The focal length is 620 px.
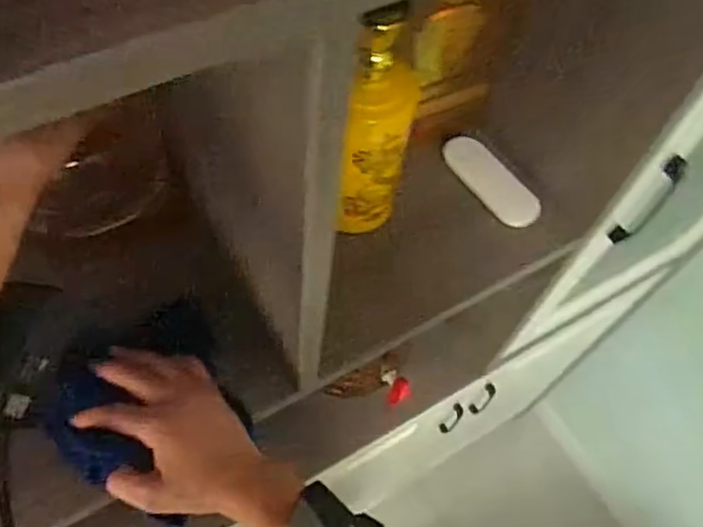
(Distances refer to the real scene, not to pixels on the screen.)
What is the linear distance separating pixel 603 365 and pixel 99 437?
1.72 metres

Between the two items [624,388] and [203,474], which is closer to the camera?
[203,474]

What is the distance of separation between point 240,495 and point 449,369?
602 mm

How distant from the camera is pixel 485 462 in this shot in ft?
7.20

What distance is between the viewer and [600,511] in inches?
79.32

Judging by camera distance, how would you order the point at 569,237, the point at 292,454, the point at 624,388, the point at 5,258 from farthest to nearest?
the point at 624,388 > the point at 292,454 > the point at 569,237 > the point at 5,258

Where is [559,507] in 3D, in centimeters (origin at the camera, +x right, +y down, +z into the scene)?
(66.1, 78.0, 209.3)

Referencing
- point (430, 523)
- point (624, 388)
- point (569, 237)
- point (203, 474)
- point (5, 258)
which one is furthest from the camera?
point (430, 523)

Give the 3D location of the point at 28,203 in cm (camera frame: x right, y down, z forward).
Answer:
(-18.8, -3.5, 34.6)

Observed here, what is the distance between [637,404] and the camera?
1860 mm

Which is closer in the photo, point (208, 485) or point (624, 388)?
point (208, 485)

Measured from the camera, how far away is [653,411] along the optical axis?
72.21 inches

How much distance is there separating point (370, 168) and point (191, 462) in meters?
0.27

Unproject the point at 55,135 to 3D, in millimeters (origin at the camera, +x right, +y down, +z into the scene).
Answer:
(-179, -78, 358)

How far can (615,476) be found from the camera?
1.96 meters

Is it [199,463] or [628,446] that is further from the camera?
[628,446]

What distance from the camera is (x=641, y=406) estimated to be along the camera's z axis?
73.12 inches

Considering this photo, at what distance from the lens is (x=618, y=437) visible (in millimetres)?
1919

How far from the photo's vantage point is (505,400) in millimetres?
2059

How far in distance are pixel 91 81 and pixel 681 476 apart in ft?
6.56

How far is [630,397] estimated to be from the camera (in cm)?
187.9

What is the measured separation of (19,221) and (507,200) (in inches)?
18.10

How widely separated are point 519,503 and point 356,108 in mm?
1998
